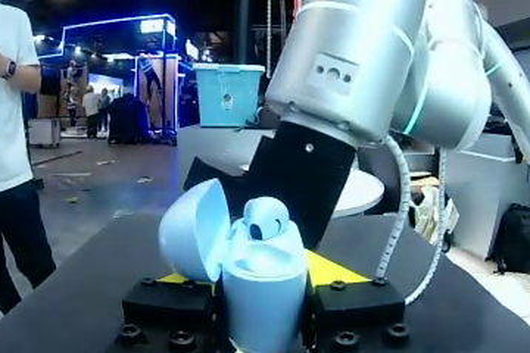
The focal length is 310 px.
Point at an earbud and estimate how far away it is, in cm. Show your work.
Position in the image: (267, 218)
Endpoints: (243, 218), (289, 218)
Span in pixels = 289 - 243 = 46 px
Physical span ≈ 1.5 cm
Depth = focal length * physical span / span in pixels = 310 * 1.5 / 46 = 10.1 cm
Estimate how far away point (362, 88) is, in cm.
18.4
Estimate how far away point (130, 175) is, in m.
3.749
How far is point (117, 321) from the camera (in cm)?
30.4
